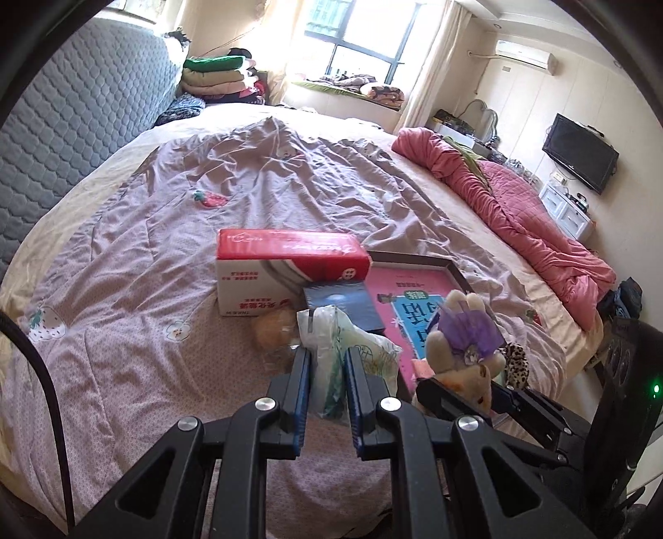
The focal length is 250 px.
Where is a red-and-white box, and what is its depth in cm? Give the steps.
Position in the image: (286, 265)
Endpoints: (216, 272), (368, 272)
Apparent size = 368 - 216 = 152 px
True size ≈ 17.1 cm
Distance from the camera = focal length · true size / apparent size = 250 · 17.1 / 152 = 28.1 cm
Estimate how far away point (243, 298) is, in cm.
27.2
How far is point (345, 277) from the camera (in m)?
0.295
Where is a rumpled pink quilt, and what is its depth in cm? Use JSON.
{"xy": [518, 207], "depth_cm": 77.7}
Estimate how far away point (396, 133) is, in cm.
262.6
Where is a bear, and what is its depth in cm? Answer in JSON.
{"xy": [460, 331], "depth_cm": 14.8}
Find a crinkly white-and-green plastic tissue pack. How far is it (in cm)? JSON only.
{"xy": [332, 331], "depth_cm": 11.5}
